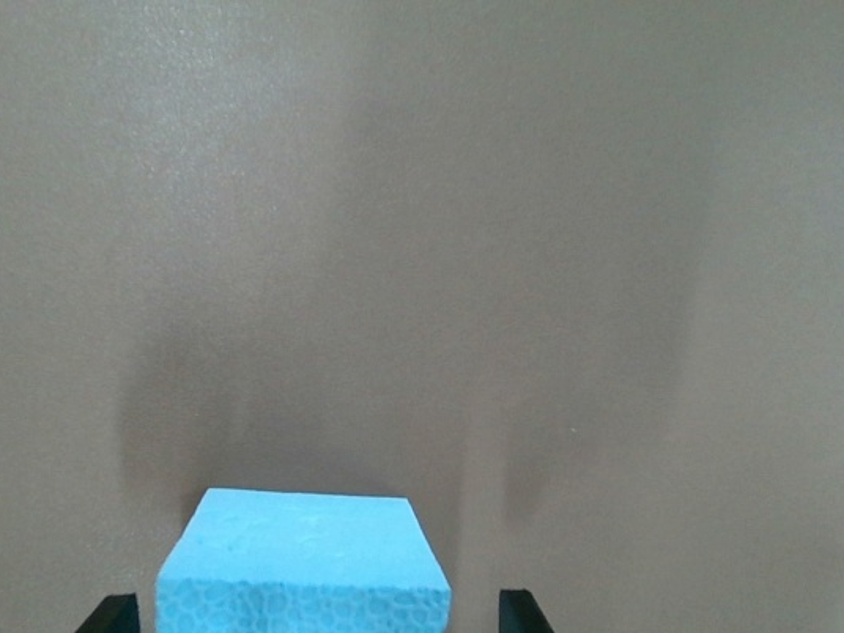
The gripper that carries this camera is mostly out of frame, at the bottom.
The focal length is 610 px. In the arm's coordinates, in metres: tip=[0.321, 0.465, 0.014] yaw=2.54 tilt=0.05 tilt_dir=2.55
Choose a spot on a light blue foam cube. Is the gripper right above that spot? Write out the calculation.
Light blue foam cube: pixel (301, 619)
Where the gripper would land: (319, 602)
Error right in the picture ≈ -0.002 m
Error up in the picture ≈ 0.018 m (as if seen from straight overhead; perspective puts the point's pixel below the landing spot)
Picture right, in the arm's axes = (cos(yaw), sin(yaw)) = (cos(2.54), sin(2.54)) = (-0.824, 0.566)
Picture up, in the arm's axes = (-sin(yaw), cos(yaw)) = (-0.566, -0.824)
Move = error right × picture right + error up × picture up = -0.002 × (-0.824, 0.566) + 0.018 × (-0.566, -0.824) = (-0.009, -0.016) m
Goal = tip + move = (0.321, 0.465) + (-0.009, -0.016) = (0.312, 0.449) m
Length of the move = √((-0.009)² + (-0.016)²) = 0.018 m
Lined up (within 0.02 m)? 0.018 < 0.02, so yes
